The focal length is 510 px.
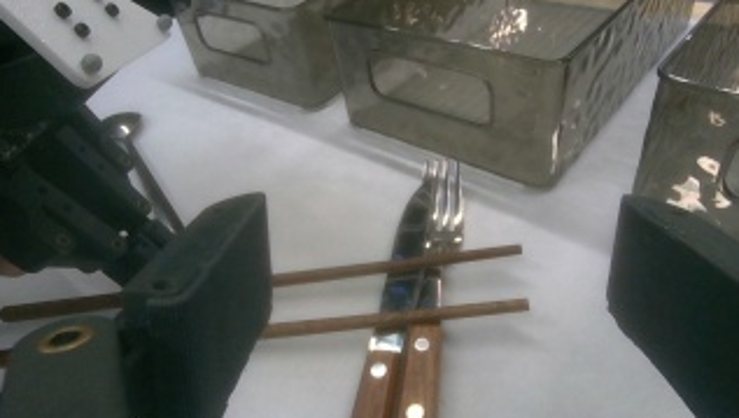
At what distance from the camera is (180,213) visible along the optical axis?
305 mm

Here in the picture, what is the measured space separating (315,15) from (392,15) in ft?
0.183

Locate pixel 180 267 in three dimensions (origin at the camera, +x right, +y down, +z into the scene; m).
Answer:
(-0.027, 0.008, 0.075)

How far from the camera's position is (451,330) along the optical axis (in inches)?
8.51

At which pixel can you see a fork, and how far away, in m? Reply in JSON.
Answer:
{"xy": [441, 190], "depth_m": 0.283}

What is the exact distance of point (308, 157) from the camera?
32.8 cm

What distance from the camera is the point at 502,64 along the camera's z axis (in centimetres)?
23.3

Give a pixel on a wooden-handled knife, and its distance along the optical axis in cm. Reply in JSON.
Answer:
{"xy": [406, 248], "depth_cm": 24.0}

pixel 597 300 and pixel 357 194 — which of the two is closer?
pixel 597 300

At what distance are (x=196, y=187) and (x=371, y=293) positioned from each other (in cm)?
14.7

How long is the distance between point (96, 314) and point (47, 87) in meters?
0.120

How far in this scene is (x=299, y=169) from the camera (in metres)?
0.319

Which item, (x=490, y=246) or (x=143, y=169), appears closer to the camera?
(x=490, y=246)

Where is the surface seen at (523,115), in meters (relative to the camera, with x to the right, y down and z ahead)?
(0.076, -0.046, 0.244)

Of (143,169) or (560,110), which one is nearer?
(560,110)

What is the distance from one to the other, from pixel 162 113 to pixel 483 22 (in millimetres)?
282

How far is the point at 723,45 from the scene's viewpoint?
0.920 feet

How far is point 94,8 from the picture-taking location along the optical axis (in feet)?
0.544

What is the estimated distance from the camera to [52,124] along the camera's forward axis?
197 mm
